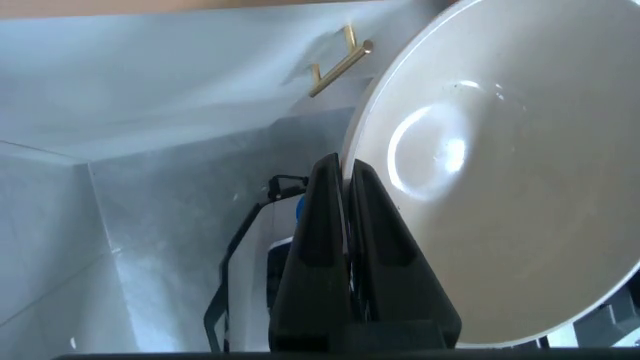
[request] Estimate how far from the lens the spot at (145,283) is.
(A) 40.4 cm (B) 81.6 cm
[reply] (B)
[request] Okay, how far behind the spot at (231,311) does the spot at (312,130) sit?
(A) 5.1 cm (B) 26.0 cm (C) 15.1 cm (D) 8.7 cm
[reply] (B)
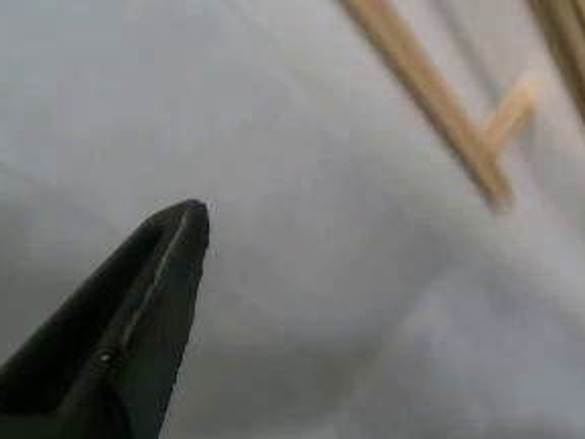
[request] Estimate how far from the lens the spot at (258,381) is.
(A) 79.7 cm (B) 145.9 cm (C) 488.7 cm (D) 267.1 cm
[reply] (A)
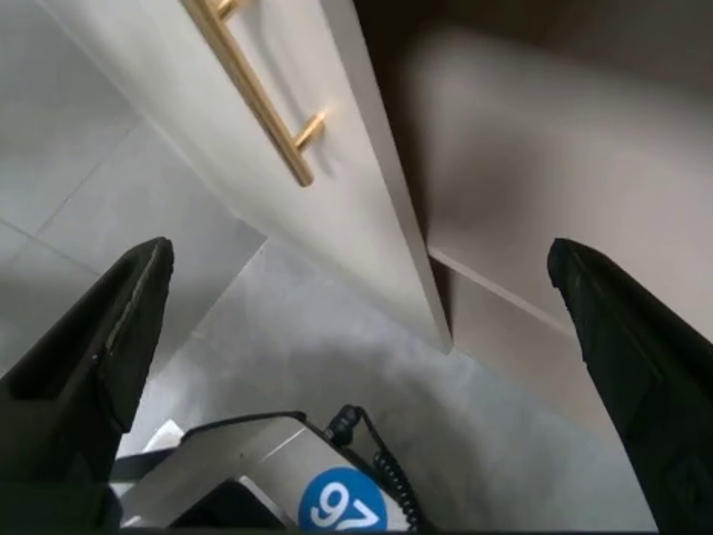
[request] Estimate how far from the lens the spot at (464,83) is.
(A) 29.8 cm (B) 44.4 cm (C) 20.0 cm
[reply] (B)
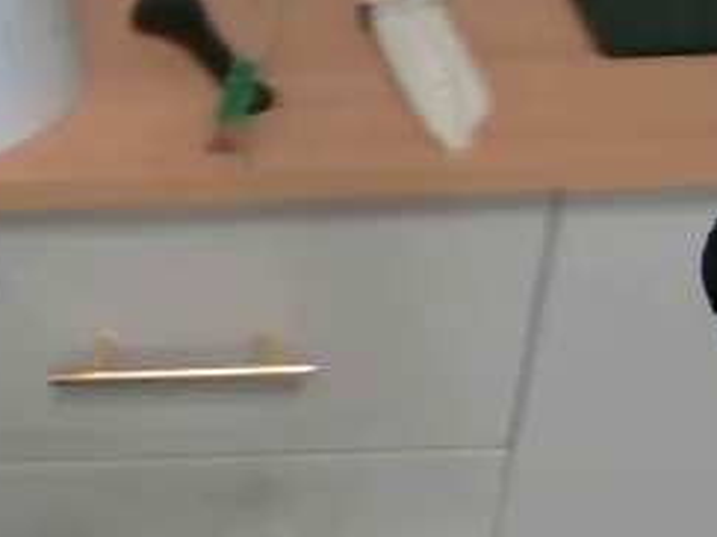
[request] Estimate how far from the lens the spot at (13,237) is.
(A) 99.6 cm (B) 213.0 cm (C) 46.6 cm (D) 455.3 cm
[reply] (C)
